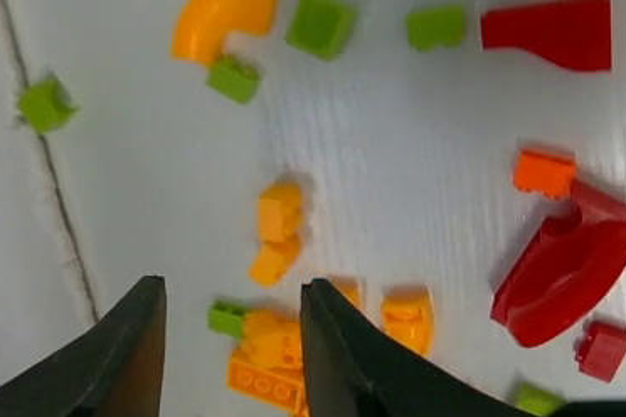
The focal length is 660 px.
<question>Measuring sideways from the red lego brick at pixel <566, 32>, which edge of the frame, left or right, could a ruler reach in the shortest distance?</question>
<answer>Right.</answer>
<question>If the green brick at pixel <323, 21> and the red lego brick at pixel <566, 32> got mixed up and traded places, where would the red lego brick at pixel <566, 32> sit relative to the green brick at pixel <323, 21> afterward, left or right?</question>
<answer>Left.</answer>
